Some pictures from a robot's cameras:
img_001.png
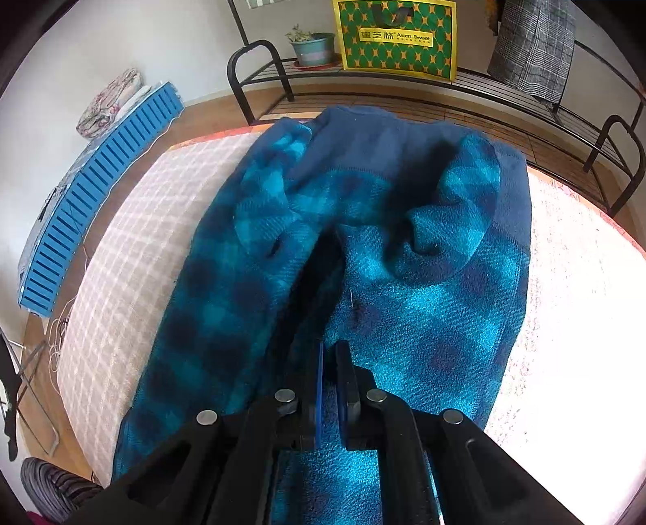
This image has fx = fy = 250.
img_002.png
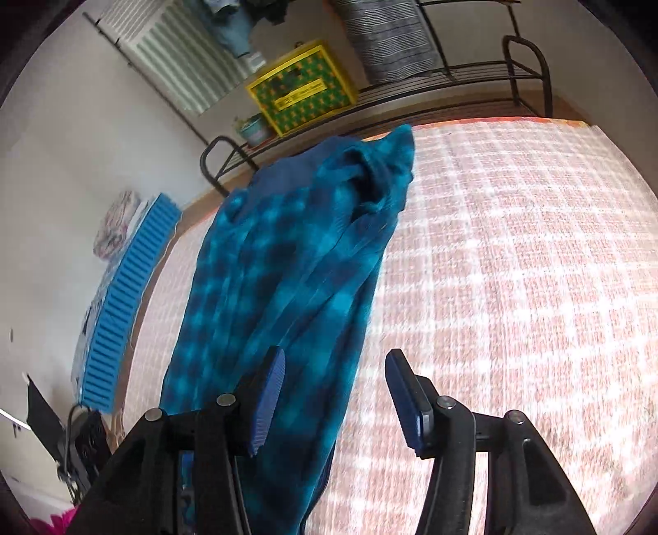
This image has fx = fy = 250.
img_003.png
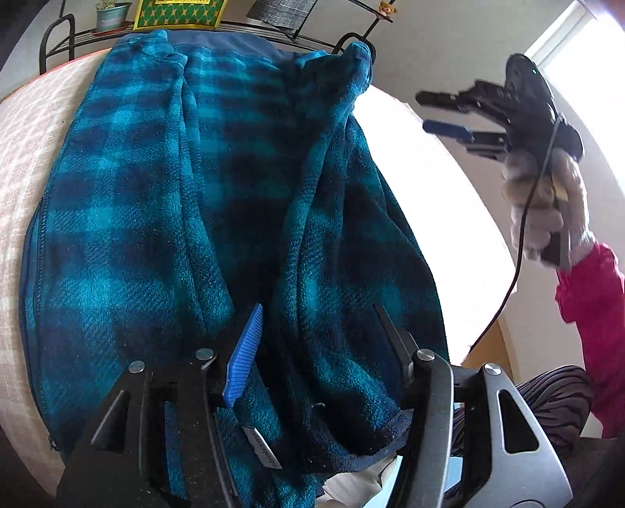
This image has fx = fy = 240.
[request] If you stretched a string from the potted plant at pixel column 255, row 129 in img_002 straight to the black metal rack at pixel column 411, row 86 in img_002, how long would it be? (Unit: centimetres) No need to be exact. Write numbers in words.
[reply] sixty-six centimetres
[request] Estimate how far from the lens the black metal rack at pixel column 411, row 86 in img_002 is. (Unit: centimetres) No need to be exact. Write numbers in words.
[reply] sixty-eight centimetres
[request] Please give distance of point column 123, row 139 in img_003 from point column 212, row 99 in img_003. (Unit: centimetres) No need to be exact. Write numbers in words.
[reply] eleven centimetres
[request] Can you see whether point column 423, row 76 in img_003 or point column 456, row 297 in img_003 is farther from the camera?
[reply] point column 423, row 76 in img_003
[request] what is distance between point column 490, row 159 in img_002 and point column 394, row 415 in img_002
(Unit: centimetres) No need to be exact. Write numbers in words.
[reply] thirty-two centimetres
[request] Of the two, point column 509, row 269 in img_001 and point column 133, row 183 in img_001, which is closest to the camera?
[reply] point column 509, row 269 in img_001
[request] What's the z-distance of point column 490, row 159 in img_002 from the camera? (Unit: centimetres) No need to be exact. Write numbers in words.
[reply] twenty-five centimetres
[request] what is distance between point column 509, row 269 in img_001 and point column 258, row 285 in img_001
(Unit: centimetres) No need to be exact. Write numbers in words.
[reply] eighteen centimetres
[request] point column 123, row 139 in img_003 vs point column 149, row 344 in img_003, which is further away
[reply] point column 123, row 139 in img_003
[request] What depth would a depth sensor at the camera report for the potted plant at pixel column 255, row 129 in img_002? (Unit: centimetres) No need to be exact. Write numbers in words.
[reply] ninety centimetres
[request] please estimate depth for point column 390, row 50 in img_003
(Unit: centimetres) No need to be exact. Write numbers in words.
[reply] one hundred fourteen centimetres
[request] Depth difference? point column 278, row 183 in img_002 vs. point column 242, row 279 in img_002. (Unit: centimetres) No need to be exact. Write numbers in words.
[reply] eight centimetres
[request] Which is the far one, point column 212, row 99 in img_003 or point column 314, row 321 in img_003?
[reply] point column 212, row 99 in img_003
